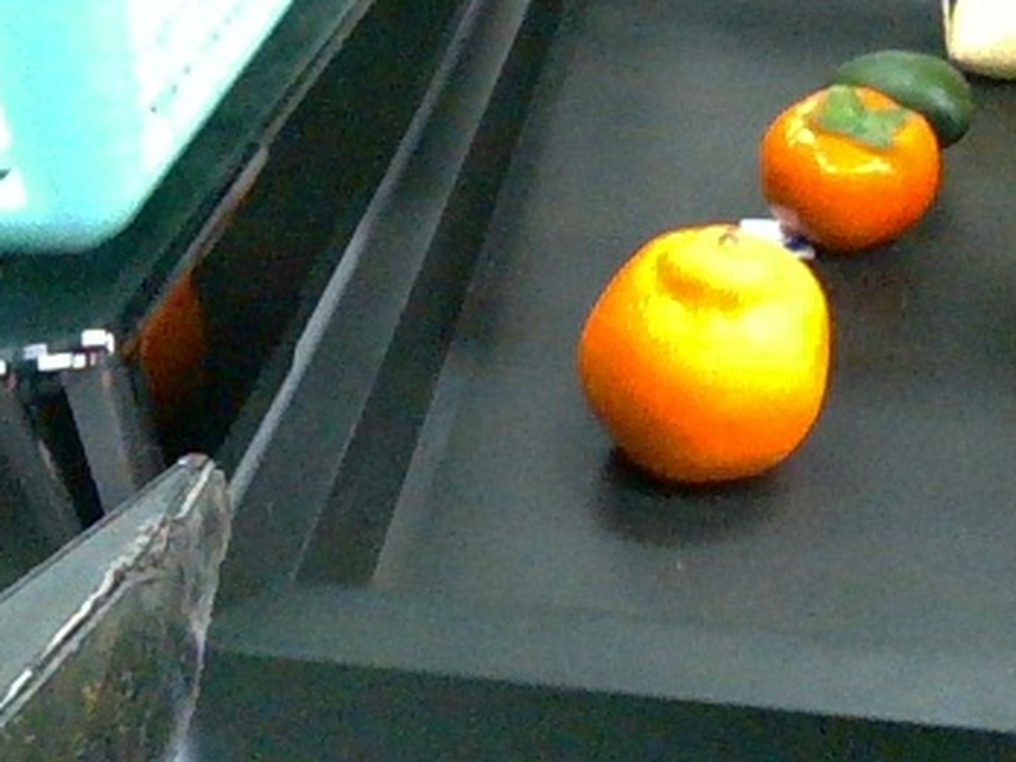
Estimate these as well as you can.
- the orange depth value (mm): 428
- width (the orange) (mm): 100
